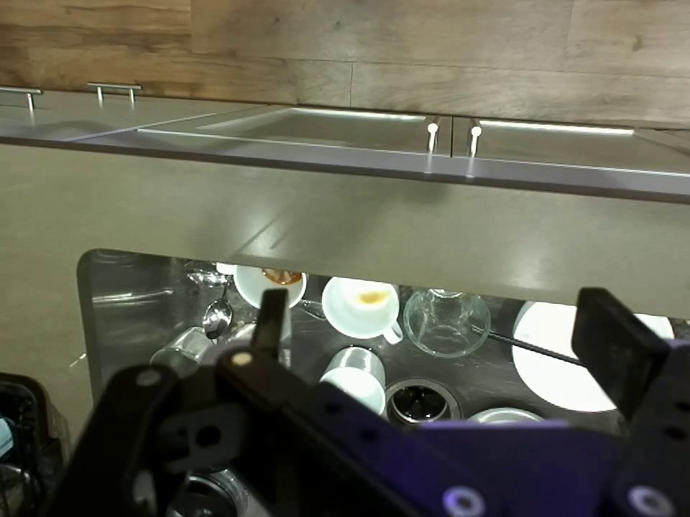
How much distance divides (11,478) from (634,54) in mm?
1421

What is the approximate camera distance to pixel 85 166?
0.484 metres

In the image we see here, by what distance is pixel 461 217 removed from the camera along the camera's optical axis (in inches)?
17.03

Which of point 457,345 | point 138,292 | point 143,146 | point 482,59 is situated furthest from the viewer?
point 482,59

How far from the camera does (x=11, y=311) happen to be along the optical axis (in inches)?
22.11

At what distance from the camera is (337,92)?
138.9cm

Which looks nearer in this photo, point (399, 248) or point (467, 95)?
point (399, 248)

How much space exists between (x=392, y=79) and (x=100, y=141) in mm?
987

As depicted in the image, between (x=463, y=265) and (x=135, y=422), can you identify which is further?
(x=463, y=265)

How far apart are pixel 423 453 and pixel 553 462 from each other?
0.025 metres

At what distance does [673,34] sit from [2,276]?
4.509 feet

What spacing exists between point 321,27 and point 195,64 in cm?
36.7

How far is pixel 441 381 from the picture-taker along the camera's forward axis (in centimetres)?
72.9

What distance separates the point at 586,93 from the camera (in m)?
1.269

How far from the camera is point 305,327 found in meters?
0.719

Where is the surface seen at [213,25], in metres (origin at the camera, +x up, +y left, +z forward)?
(0.619, 0.350, 1.396)

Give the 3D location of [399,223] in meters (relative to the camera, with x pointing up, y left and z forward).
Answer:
(0.029, -0.046, 0.445)

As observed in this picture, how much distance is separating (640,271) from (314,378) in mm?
454

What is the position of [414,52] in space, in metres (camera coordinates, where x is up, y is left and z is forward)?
(0.514, -0.172, 1.316)

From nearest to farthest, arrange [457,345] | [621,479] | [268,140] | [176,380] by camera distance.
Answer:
[621,479], [176,380], [268,140], [457,345]

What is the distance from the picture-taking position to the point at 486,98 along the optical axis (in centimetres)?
131.8

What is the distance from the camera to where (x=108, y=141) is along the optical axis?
0.496m

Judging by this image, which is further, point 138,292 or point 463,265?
point 138,292
